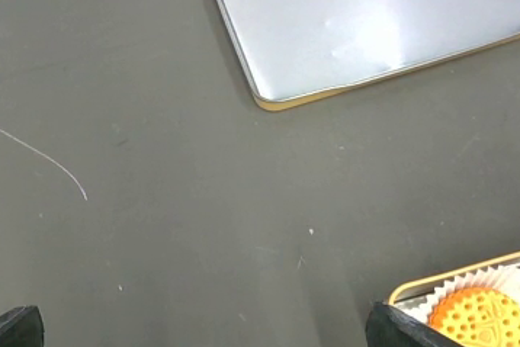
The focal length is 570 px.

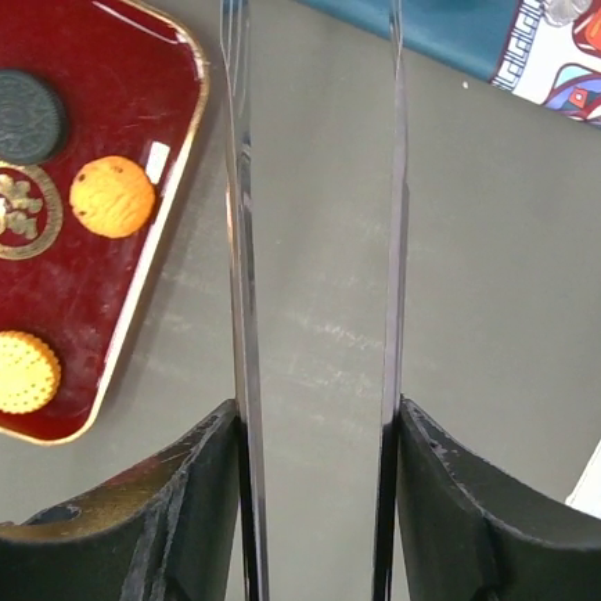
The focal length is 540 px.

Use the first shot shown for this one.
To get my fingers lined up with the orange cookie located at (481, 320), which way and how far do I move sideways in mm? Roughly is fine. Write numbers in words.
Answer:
Right one hundred twenty-six millimetres.
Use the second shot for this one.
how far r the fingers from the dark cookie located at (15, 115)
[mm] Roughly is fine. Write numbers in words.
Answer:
Two hundred thirty-three millimetres.
